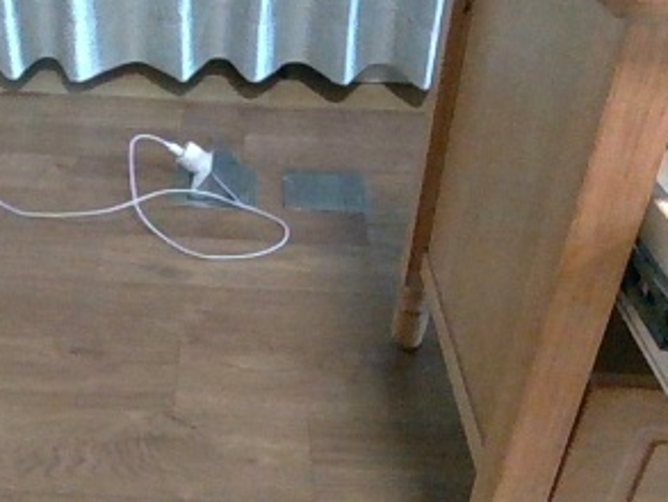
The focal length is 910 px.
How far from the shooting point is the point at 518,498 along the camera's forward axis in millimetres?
614

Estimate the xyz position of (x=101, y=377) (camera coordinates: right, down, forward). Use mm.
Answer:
(-242, 132, 925)

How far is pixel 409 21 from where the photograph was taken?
1612 mm

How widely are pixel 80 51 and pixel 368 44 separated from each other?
0.502 m

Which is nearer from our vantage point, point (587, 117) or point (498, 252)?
point (587, 117)

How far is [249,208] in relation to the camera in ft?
4.206

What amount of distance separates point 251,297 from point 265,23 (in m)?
0.630

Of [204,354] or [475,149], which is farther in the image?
[204,354]

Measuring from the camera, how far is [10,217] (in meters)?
1.189

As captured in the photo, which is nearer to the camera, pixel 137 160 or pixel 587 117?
pixel 587 117

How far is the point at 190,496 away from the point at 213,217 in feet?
1.720

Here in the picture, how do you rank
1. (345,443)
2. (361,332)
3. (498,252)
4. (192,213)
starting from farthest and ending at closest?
1. (192,213)
2. (361,332)
3. (345,443)
4. (498,252)

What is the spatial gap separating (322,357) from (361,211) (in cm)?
36.4

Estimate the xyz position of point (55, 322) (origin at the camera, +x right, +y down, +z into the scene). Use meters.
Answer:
(-0.313, 0.081, 0.997)

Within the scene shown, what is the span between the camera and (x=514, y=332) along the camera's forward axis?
585 millimetres

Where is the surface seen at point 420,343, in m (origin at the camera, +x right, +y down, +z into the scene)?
(0.096, 0.105, 1.047)

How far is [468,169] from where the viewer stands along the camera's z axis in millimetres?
773

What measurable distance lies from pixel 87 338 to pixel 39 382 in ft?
0.284

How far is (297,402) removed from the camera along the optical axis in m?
0.932

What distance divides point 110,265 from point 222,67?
2.273 ft

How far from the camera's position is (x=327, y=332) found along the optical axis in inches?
41.25

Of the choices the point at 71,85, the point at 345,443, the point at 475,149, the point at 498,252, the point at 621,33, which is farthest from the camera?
the point at 71,85

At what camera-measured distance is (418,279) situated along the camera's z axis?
98.3cm
